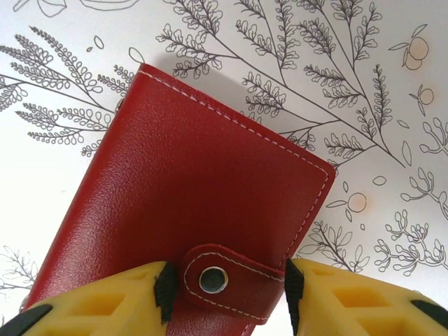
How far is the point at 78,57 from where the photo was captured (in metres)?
0.094

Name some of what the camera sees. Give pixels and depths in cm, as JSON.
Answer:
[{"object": "metal snap", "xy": [213, 280], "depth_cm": 9.0}]

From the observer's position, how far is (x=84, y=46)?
0.094 meters

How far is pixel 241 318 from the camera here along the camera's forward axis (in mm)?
95

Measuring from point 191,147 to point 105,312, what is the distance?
5.2cm

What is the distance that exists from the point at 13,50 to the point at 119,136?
4.9cm

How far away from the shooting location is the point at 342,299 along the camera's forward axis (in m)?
0.072

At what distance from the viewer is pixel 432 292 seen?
0.432ft

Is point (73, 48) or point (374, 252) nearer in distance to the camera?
point (73, 48)

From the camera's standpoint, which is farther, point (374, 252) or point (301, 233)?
point (374, 252)

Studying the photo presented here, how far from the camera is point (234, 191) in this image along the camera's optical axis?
0.298 feet

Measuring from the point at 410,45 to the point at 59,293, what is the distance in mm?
162

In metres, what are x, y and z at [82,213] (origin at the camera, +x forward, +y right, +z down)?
(0.085, -0.045, 0.014)

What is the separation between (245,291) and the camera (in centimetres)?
9.3

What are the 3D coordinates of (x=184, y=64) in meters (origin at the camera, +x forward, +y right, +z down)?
(0.100, -0.015, -0.038)

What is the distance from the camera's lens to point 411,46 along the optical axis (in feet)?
0.371

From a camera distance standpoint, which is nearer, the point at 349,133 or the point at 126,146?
the point at 126,146

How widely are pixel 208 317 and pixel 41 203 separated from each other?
0.073 meters
